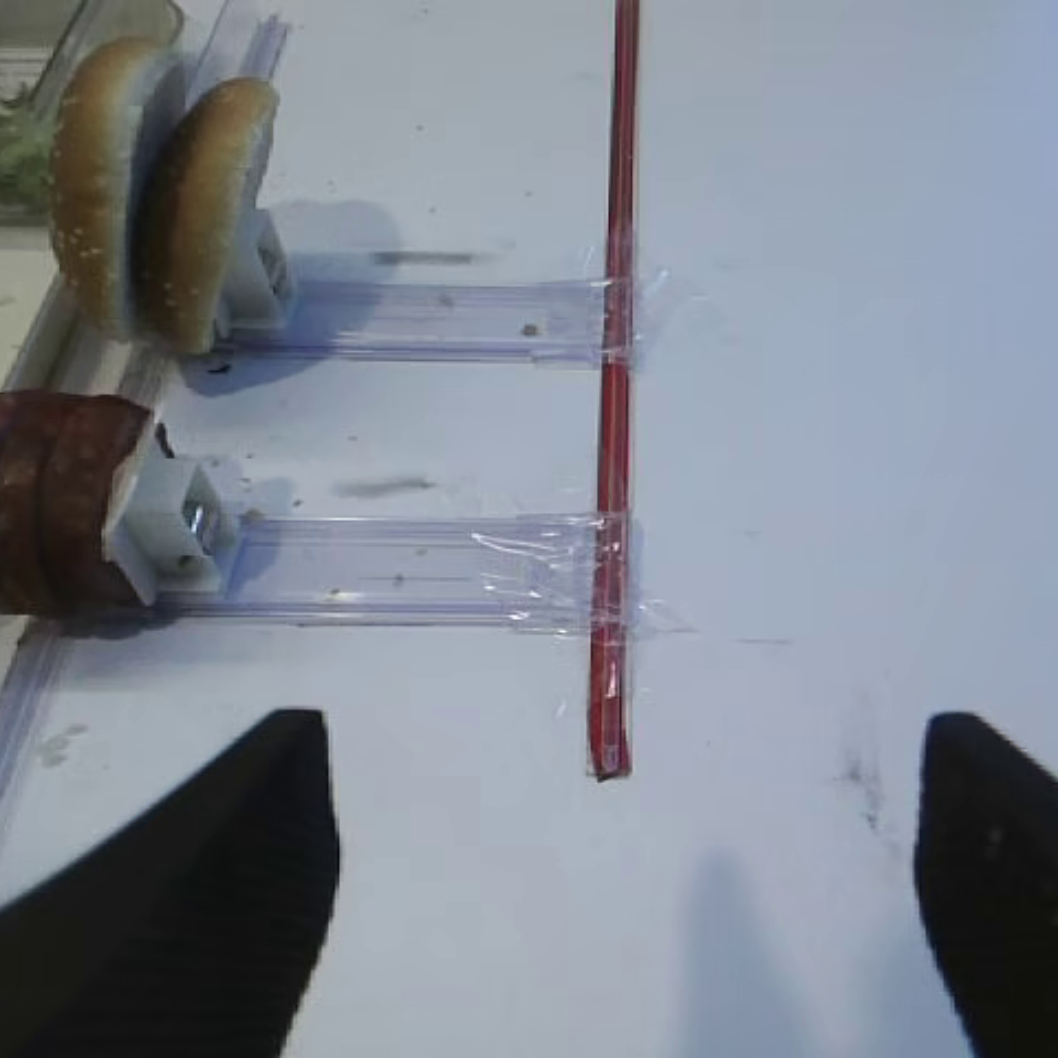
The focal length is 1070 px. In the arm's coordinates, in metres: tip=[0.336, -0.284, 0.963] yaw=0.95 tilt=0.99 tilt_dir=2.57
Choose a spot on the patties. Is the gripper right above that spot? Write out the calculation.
Patties: pixel (40, 497)
Spot straight below the gripper: (672, 1044)
Offset right in the image ≈ -0.160 m
Offset up in the image ≈ 0.121 m
Image right, in the arm's axes = (cos(yaw), sin(yaw)) = (cos(0.95), sin(0.95)) = (0.582, 0.813)
Image up, in the arm's axes = (-sin(yaw), cos(yaw)) = (-0.813, 0.582)
Move = offset right × image right + offset up × image up = -0.160 × (0.582, 0.813) + 0.121 × (-0.813, 0.582) = (-0.191, -0.060) m
Goal = tip + move = (0.336, -0.284) + (-0.191, -0.060) = (0.145, -0.344) m
Distance to move = √((-0.191)² + (-0.060)²) = 0.200 m
Lined up (within 0.02 m)? 0.200 ≥ 0.02, so no
